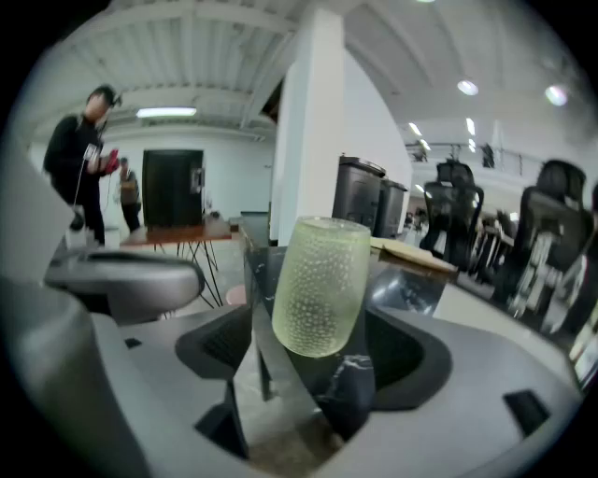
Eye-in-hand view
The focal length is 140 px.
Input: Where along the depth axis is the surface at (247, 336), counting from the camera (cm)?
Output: 8 cm
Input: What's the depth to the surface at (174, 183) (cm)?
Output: 63 cm
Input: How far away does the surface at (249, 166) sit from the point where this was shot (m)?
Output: 3.55 m
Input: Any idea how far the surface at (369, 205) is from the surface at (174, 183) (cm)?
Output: 147 cm
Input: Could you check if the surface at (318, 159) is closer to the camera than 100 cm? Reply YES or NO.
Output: YES
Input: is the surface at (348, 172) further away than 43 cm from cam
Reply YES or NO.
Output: YES
